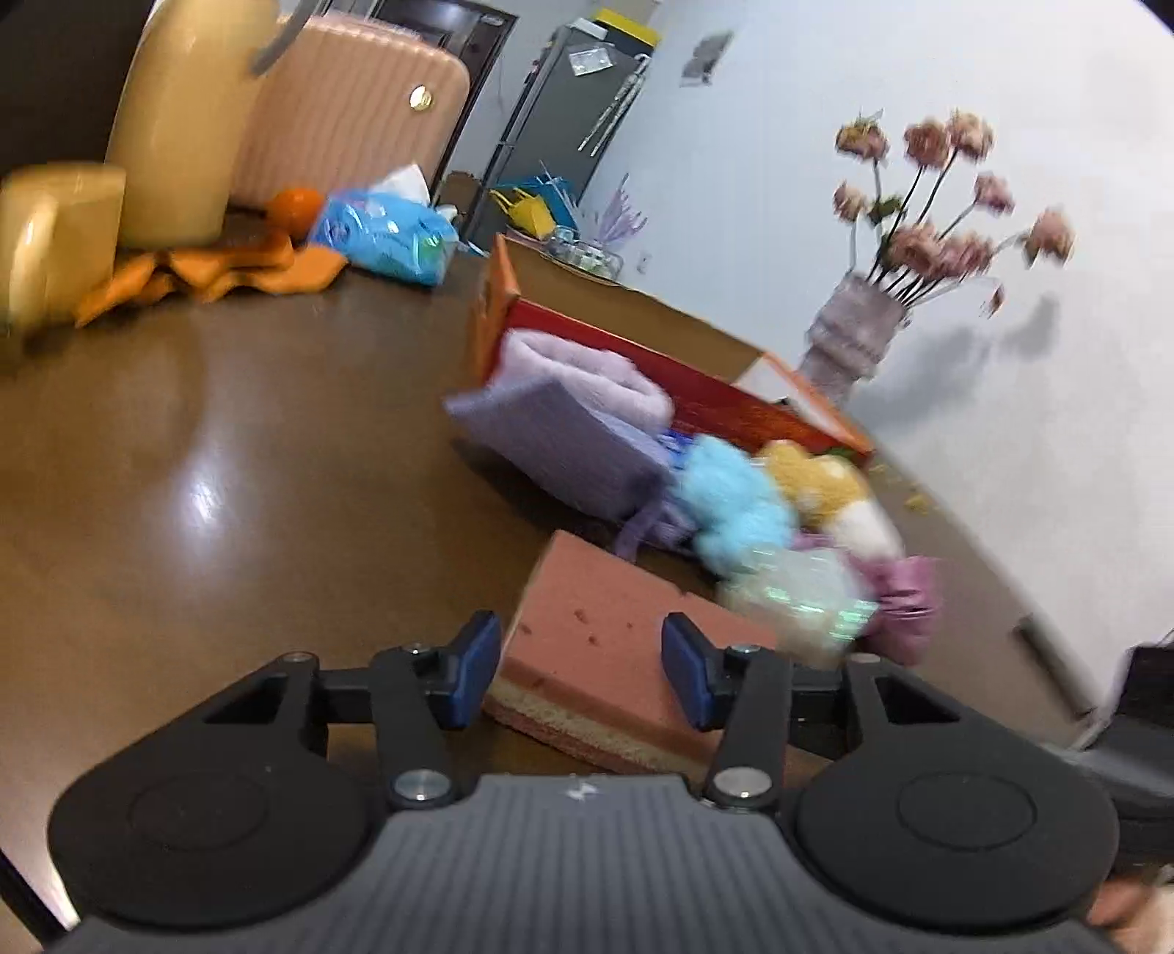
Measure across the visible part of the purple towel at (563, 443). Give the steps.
Actual size ≈ 9.9 cm
Opposite edges: (476, 391), (655, 498)
Size in pixels = √((655 − 476)² + (498 − 391)²) = 209 px
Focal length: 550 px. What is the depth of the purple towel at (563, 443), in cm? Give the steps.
Depth = focal length × actual size / size in pixels = 550 × 9.9 / 209 = 26.1 cm
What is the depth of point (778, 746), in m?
0.067
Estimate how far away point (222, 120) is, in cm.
29.7
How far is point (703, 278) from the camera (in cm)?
164.1
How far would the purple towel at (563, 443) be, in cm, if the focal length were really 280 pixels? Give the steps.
Depth = focal length × actual size / size in pixels = 280 × 9.9 / 209 = 13.3 cm
